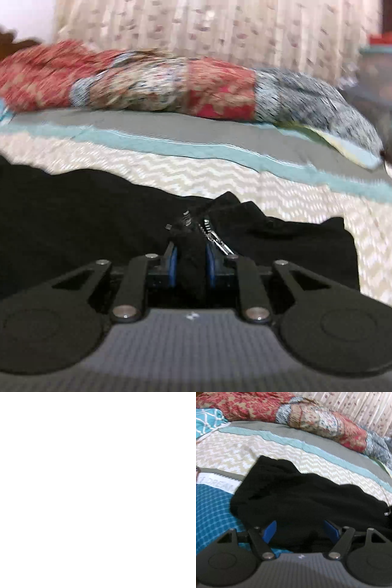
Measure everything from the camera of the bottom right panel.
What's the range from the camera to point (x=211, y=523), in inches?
5.8 inches
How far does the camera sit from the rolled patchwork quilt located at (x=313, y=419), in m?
0.566 meters
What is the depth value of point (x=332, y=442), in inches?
24.6 inches
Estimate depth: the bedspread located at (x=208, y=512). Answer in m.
0.159 meters
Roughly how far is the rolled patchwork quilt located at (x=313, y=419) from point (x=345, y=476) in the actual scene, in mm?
413 millimeters
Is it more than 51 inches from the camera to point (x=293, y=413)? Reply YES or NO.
NO
